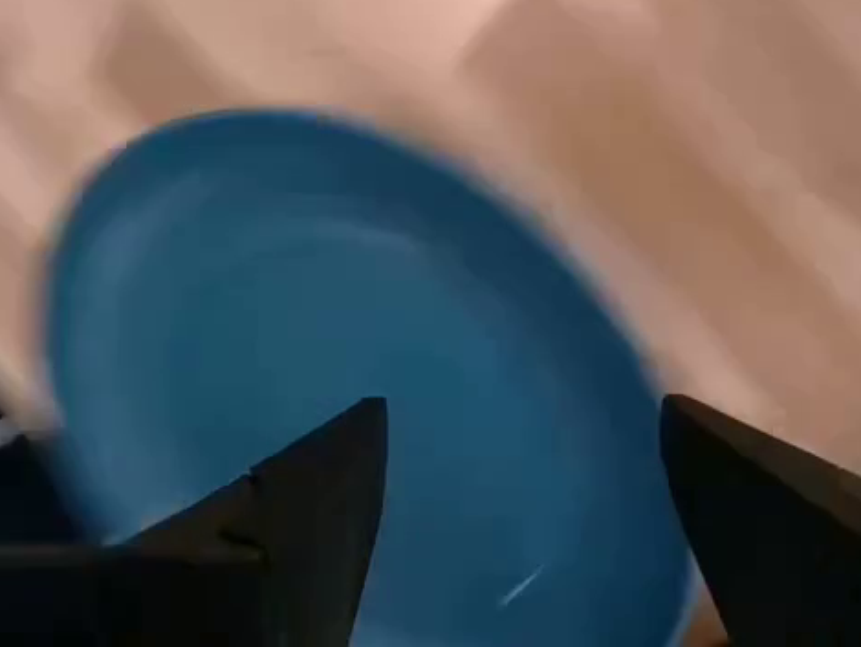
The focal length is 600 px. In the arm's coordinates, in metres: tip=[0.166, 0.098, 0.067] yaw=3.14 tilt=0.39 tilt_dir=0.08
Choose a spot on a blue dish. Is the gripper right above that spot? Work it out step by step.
Blue dish: at (336, 336)
Where the gripper would land: (607, 285)
Offset right in the image ≈ -0.089 m
Offset up in the image ≈ -0.026 m
Image right, in the arm's axes = (cos(yaw), sin(yaw)) = (cos(3.14), sin(3.14)) = (-1.000, 0.002)
Image up, in the arm's axes = (-sin(yaw), cos(yaw)) = (-0.002, -1.000)
Move = offset right × image right + offset up × image up = -0.089 × (-1.000, 0.002) + (-0.026) × (-0.002, -1.000) = (0.089, 0.026) m
Target = tip + move = (0.166, 0.098) + (0.089, 0.026) = (0.255, 0.124) m
Distance to move = √(0.089² + 0.026²) = 0.093 m
Lined up (within 0.02 m)? 0.093 ≥ 0.02, so no
